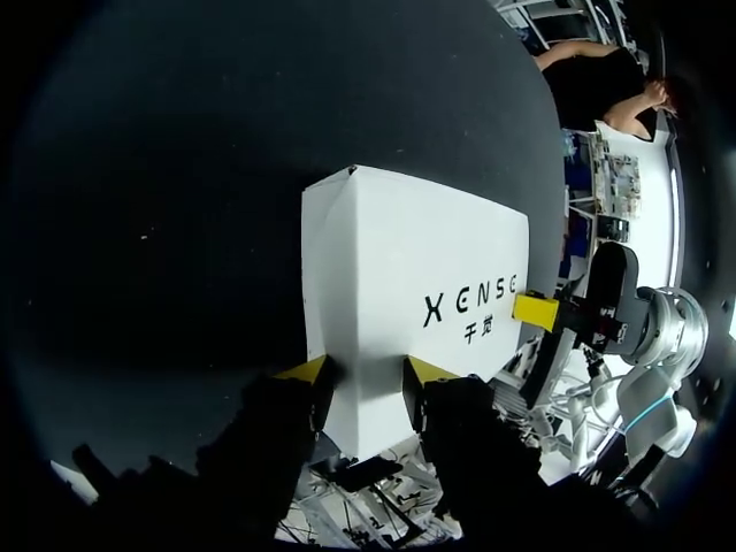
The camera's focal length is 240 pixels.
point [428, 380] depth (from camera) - 8.2 cm
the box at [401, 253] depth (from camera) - 9.5 cm
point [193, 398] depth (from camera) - 9.2 cm
